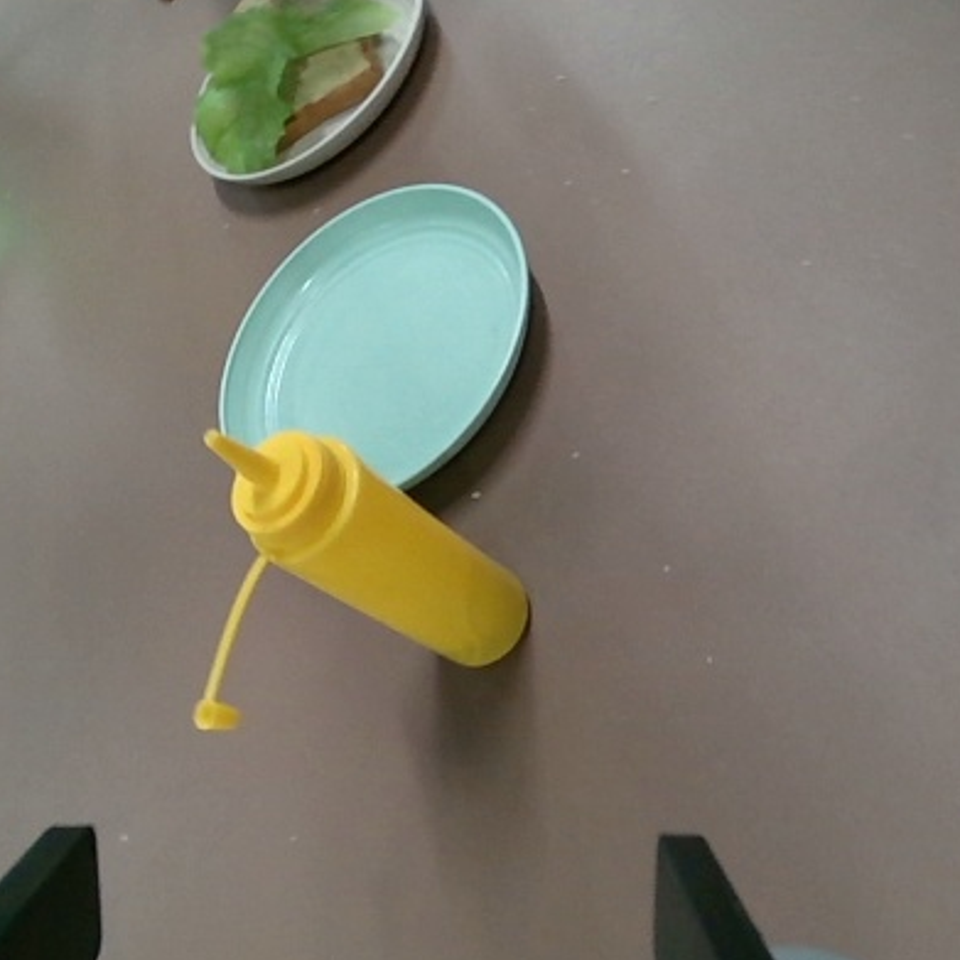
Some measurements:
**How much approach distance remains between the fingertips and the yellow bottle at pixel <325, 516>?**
Estimated 15.4 centimeters.

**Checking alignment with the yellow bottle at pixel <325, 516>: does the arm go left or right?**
Going by the photo, left.

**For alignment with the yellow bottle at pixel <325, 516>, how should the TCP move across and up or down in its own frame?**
Move the gripper 2.8 centimeters left and 3.9 centimeters up.

